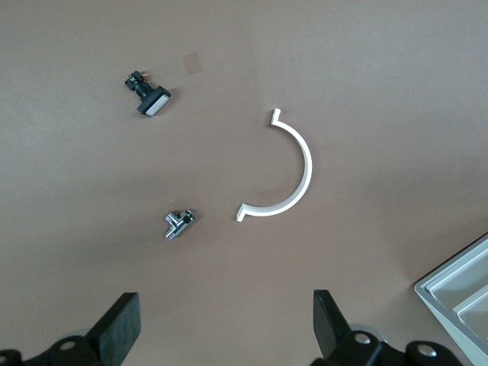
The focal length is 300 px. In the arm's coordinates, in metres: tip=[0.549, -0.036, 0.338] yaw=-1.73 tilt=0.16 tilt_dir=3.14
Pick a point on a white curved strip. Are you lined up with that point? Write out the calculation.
White curved strip: pixel (246, 209)
Where the gripper would land: (235, 173)
Error right in the image ≈ 0.019 m
Error up in the image ≈ -0.060 m
Image right, in the arm's axes = (cos(yaw), sin(yaw)) = (cos(-1.73), sin(-1.73)) = (-0.159, -0.987)
Image up, in the arm's axes = (-sin(yaw), cos(yaw)) = (0.987, -0.159)
Move = error right * image right + error up * image up = 0.019 * (-0.159, -0.987) + (-0.060) * (0.987, -0.159) = (-0.062, -0.009) m
Target = tip + move = (0.549, -0.036) + (-0.062, -0.009) = (0.487, -0.045) m
Length of the move = sqrt((-0.062)^2 + (-0.009)^2) = 0.063 m
Lined up (within 0.02 m)? 0.063 >= 0.02, so no
